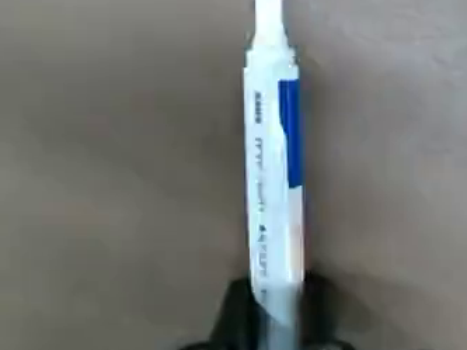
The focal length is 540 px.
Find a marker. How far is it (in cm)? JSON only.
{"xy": [272, 70], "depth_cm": 13.4}
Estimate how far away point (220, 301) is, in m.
0.15
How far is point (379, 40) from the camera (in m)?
0.15
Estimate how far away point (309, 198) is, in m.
0.15
